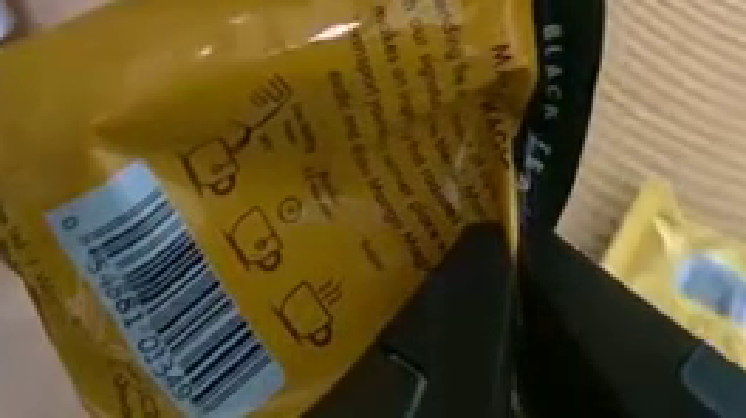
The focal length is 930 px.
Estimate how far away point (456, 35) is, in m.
0.103
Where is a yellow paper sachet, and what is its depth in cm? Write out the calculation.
Pixel: (227, 153)
Opposite edges: (32, 291), (597, 61)
Apparent size = sqrt((597 - 32)^2 + (291 - 61)^2) = 610 px
Real size ≈ 7.1 cm
Depth = focal length * real size / apparent size = 930 * 7.1 / 610 = 10.8 cm
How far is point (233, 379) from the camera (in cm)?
10.8
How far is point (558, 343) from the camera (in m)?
0.082
